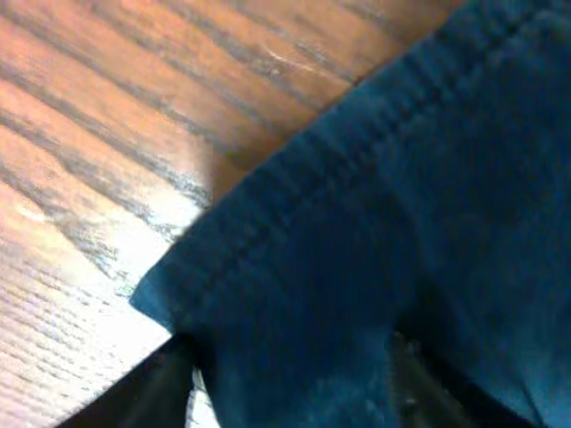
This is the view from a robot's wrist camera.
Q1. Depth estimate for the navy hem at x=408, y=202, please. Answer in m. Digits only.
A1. 0.082

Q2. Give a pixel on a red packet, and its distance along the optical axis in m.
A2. not in the image

